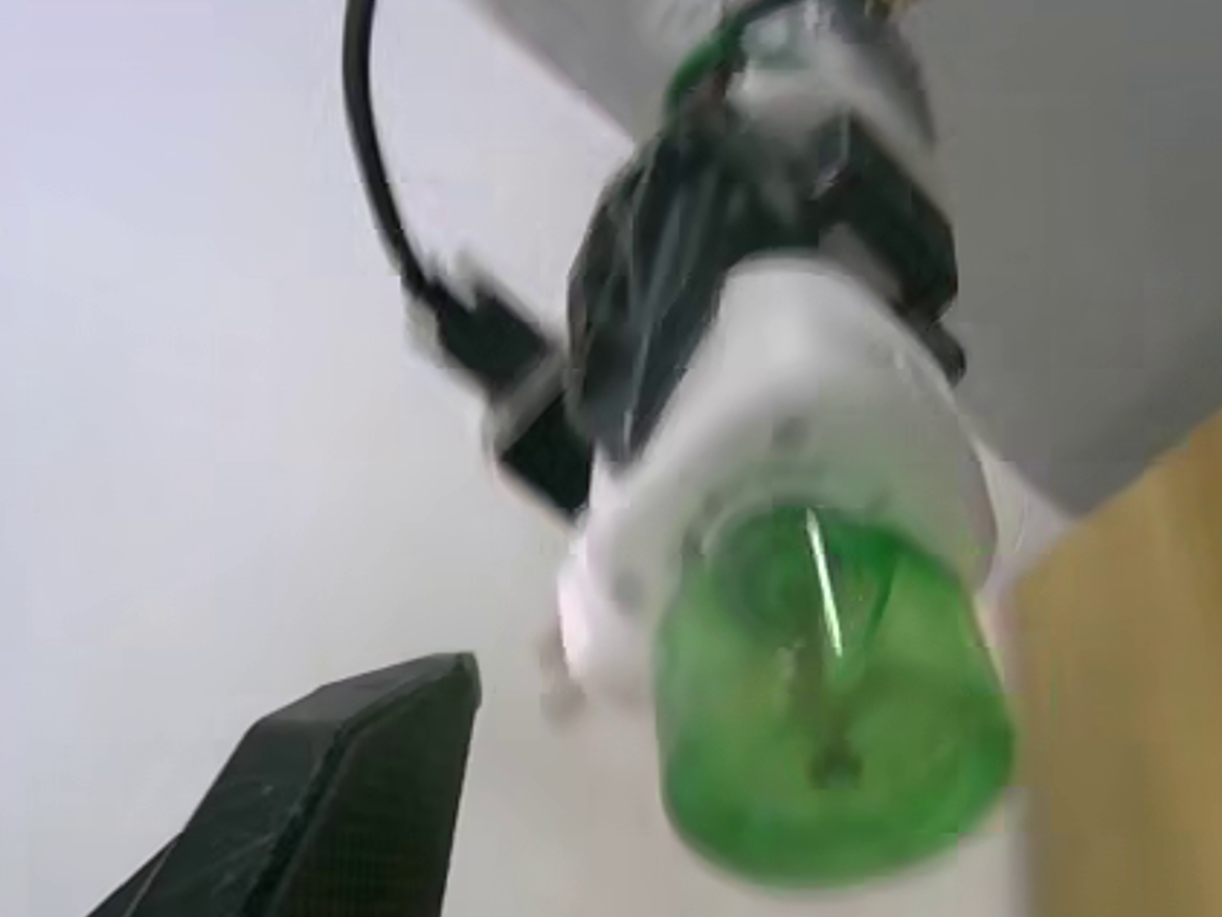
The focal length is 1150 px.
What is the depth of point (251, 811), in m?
0.070
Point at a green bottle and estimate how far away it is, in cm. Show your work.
Pixel: (834, 718)
Endpoints: (834, 515), (834, 883)
Span in pixels = 883 - 515 = 368 px
True span ≈ 4.6 cm
Distance from the camera = focal length × true span / span in pixels = 1150 × 4.6 / 368 = 14.4 cm
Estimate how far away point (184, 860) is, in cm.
6.6
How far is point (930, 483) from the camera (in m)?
0.150
